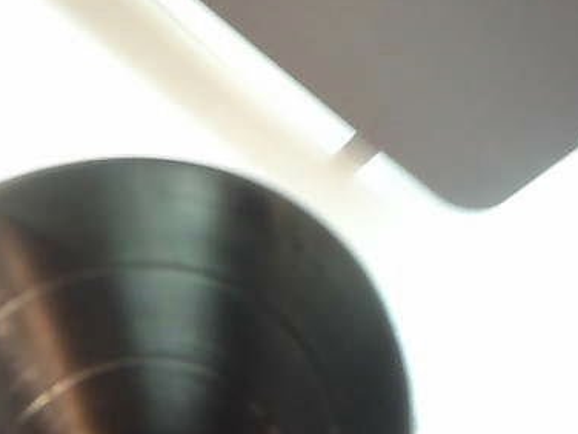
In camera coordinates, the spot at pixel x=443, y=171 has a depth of 53.8 centimeters.
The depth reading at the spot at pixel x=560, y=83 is 46.6 centimeters.
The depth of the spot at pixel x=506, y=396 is 49.2 centimeters.
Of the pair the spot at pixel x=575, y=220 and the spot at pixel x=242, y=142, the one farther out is the spot at pixel x=575, y=220.
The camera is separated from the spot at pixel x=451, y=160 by 53.0 centimeters.
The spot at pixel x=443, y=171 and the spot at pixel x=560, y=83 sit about 10.7 centimeters from each other.
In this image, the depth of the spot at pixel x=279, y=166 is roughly 50.9 centimeters.
